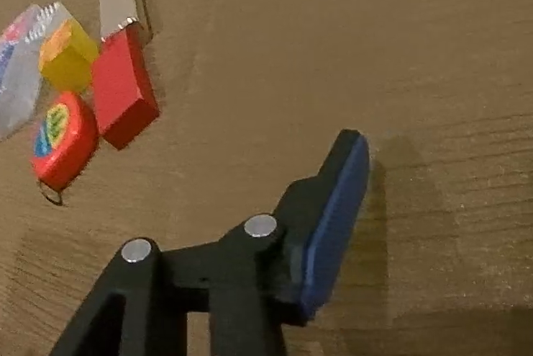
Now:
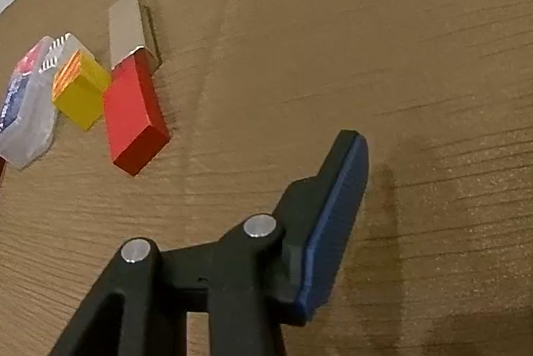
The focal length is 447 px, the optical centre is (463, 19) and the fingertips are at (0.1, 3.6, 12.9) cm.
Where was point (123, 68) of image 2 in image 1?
[113, 40]
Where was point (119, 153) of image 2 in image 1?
[106, 126]
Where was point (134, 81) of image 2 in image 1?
[124, 53]
